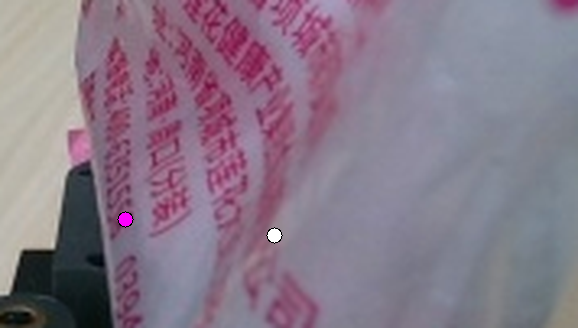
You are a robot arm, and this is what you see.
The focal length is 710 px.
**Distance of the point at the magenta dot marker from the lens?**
88 mm

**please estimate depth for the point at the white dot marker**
65 mm

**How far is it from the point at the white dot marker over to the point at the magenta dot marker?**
30 mm

